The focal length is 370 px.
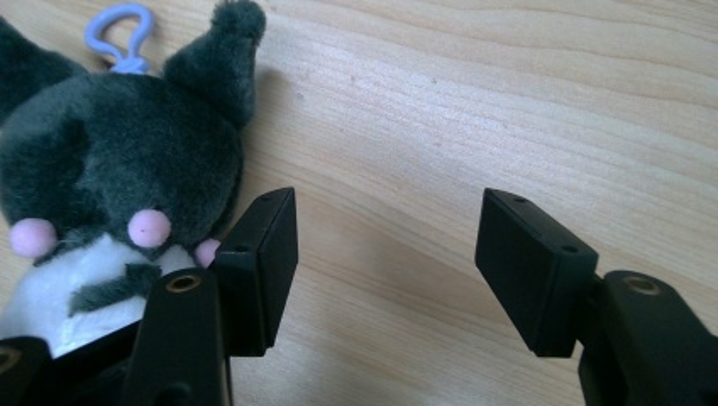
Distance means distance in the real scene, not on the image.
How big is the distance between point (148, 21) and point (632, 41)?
0.651ft

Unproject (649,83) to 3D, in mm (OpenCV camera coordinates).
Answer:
(118, -49, 149)

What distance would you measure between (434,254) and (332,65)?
8.6 cm

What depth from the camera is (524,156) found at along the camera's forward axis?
0.145 metres

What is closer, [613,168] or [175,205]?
[175,205]

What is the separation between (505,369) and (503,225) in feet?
0.248

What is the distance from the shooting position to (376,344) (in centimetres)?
13.7

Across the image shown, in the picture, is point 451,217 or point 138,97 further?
point 451,217

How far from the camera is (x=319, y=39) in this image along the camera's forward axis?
0.497 ft

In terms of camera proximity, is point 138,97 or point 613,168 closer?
point 138,97

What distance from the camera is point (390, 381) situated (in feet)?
0.444

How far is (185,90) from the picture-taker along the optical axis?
0.382ft

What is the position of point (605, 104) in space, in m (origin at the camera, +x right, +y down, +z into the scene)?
(0.100, -0.040, 0.148)

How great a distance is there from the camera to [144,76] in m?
0.111

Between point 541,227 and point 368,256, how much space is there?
7.2 centimetres

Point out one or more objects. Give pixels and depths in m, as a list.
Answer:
- pale lilac plastic clip (119, 38): 0.152 m

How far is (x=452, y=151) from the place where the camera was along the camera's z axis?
14.6 cm

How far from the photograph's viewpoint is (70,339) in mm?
87
